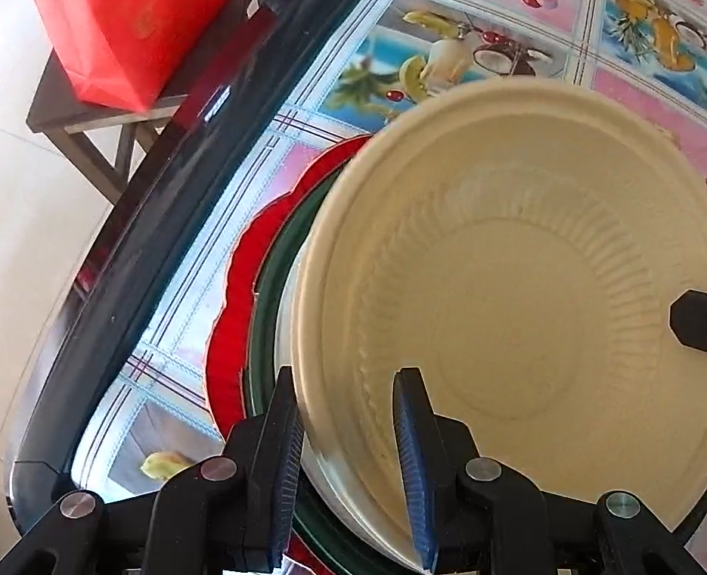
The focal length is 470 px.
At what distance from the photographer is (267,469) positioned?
8.1cm

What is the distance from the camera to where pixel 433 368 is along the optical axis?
14.4 cm

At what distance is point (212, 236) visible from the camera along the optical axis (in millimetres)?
216

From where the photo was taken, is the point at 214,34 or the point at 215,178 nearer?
the point at 215,178

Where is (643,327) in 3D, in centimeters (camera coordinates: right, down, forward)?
(10.1, 1.5, 14.0)

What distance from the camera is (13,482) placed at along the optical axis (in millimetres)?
174

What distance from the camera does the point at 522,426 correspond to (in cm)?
14.4

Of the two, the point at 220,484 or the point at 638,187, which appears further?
the point at 638,187

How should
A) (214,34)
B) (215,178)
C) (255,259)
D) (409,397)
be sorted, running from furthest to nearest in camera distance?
(214,34) > (215,178) > (255,259) > (409,397)

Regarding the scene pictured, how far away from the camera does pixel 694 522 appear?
106mm

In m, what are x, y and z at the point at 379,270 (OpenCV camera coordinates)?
(0.007, -0.005, 0.136)

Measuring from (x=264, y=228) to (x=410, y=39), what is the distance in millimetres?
170

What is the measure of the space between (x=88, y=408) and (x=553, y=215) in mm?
213

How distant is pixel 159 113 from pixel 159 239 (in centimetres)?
44.0

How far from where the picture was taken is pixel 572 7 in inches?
10.60

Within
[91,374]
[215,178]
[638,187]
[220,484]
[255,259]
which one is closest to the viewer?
[220,484]

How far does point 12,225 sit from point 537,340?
1.309 metres

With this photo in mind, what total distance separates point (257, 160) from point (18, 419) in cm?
19.0

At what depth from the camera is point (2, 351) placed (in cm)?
91.3

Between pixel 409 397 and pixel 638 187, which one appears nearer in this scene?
pixel 409 397

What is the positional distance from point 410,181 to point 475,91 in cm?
3.2

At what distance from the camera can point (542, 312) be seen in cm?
15.0

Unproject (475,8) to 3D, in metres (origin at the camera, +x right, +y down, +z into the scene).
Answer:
(0.082, -0.185, 0.264)
